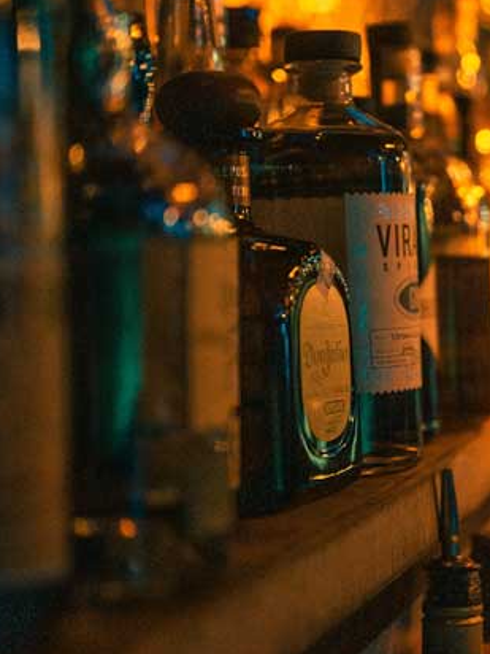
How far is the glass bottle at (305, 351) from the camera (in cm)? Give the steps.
Edges: (254, 227), (256, 512)
Real size ≈ 13.9 cm
Apparent size = √((256 − 254)² + (512 − 227)²) = 285 px
Focal length ≈ 1650 px
Depth = focal length × real size / apparent size = 1650 × 13.9 / 285 = 80.5 cm
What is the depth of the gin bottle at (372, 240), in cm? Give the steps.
Edges: (345, 29), (361, 459)
Real size ≈ 25.2 cm
Apparent size = √((361 − 345)² + (459 − 29)²) = 430 px
Depth = focal length × real size / apparent size = 1650 × 25.2 / 430 = 96.7 cm
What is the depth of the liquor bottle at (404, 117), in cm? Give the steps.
Edges: (391, 22), (428, 437)
Real size ≈ 32.7 cm
Apparent size = √((428 − 391)² + (437 − 22)²) = 417 px
Depth = focal length × real size / apparent size = 1650 × 32.7 / 417 = 129.4 cm
